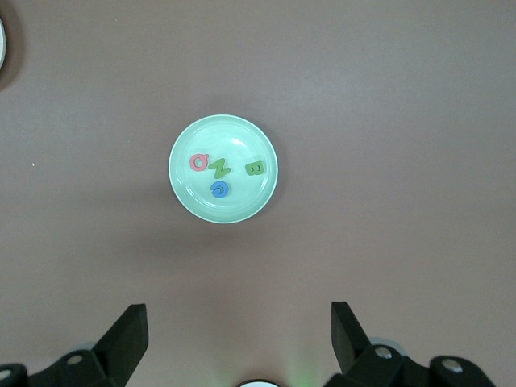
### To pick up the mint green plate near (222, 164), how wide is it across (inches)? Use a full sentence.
The mint green plate near (222, 164) measures 7.7 in across.

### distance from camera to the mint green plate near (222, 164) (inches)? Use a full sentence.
The distance between the camera and the mint green plate near (222, 164) comes out to 23.0 in.

